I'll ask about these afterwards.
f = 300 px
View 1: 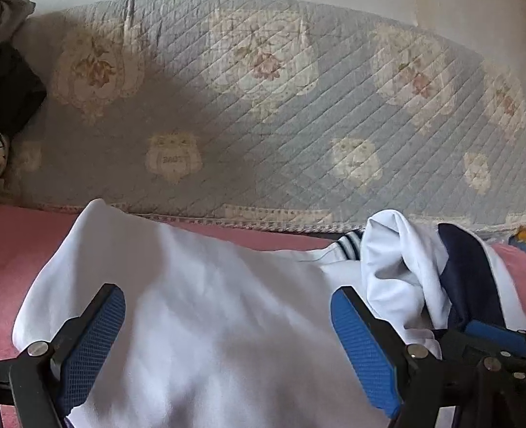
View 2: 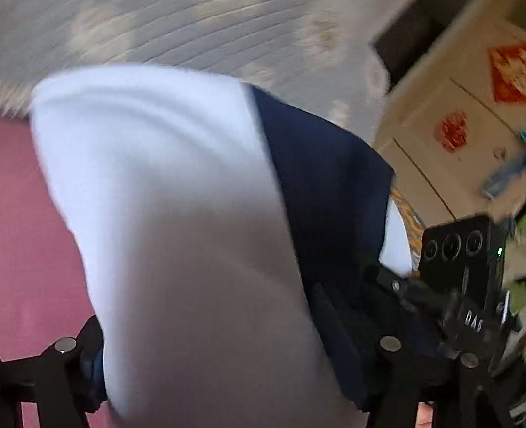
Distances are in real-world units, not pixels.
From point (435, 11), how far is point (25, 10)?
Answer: Roughly 379.7 cm.
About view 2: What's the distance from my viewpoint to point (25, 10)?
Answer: 20.7 cm or so.
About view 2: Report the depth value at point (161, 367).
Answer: I'd say 8.1 cm.
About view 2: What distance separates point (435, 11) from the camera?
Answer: Somewhere near 240.9 cm.
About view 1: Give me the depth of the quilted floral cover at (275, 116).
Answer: 46.2 cm from the camera.
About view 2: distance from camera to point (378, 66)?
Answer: The camera is 76.1 cm from point (378, 66).
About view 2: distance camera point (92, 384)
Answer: I'd estimate 6.5 cm.
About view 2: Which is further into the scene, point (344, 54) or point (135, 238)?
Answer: Point (344, 54) lies farther out.
